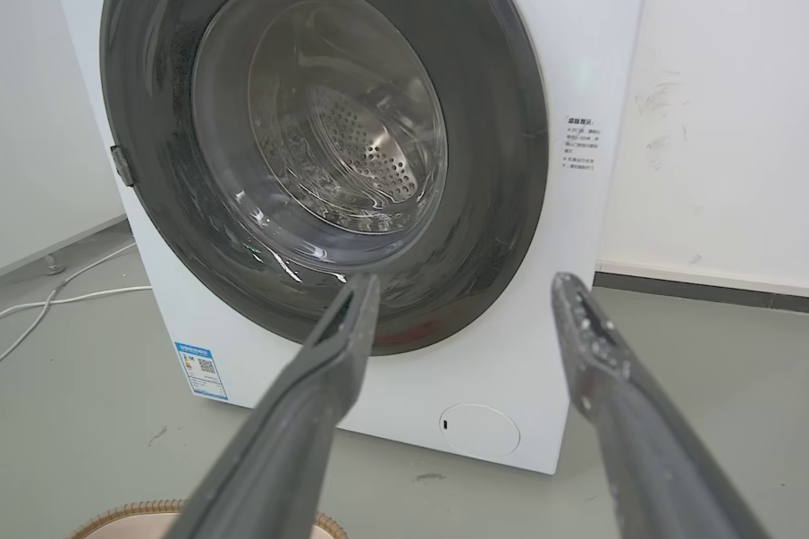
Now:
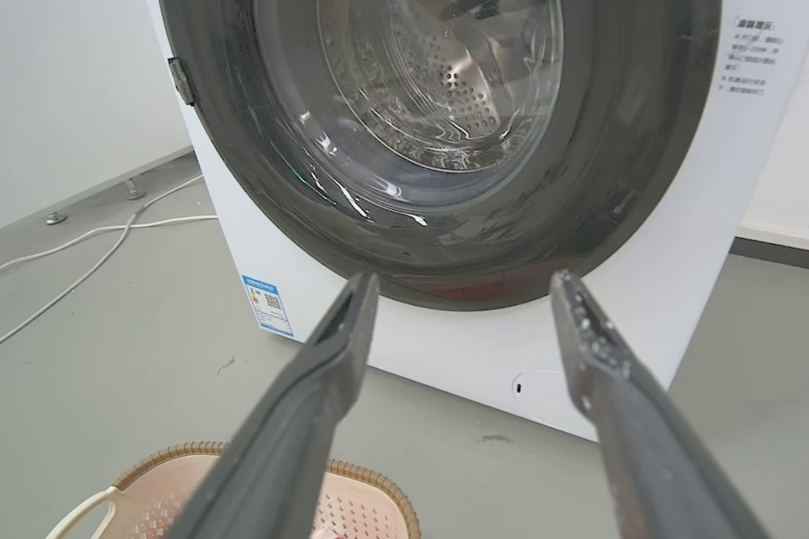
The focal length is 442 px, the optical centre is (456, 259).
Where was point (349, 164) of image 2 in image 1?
[280, 232]
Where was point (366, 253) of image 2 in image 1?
[295, 310]
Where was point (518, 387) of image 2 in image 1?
[444, 423]
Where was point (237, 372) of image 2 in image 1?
[170, 440]
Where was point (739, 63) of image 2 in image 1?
[573, 148]
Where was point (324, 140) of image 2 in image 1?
[258, 214]
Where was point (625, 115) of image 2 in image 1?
[494, 188]
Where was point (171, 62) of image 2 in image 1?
[113, 149]
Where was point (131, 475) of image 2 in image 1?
out of view
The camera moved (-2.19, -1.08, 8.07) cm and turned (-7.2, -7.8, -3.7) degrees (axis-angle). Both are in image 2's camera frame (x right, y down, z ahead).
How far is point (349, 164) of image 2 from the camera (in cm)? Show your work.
Match in image 1: (280, 232)
Lens distortion: small
Without the rotation = (280, 232) rotated by (7.2, 7.8, 3.7) degrees = (348, 169)
Parallax in y = 169 - 164 = 5 px, too small to triangulate
Estimated depth: about 49.0 cm
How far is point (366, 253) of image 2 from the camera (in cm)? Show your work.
Match in image 1: (295, 310)
Lens distortion: small
Without the rotation = (295, 310) rotated by (7.2, 7.8, 3.7) degrees = (360, 245)
Parallax in y = 245 - 253 = -8 px, too small to triangulate
Estimated depth: about 48.9 cm
